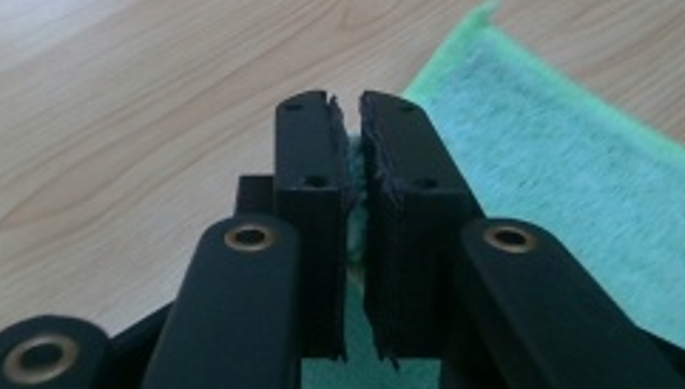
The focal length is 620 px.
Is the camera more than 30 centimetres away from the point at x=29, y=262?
No.
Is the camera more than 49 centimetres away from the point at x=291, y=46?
No.
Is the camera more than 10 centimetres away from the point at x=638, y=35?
Yes.
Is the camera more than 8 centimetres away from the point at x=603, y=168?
Yes.
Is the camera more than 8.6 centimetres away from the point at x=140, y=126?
Yes.
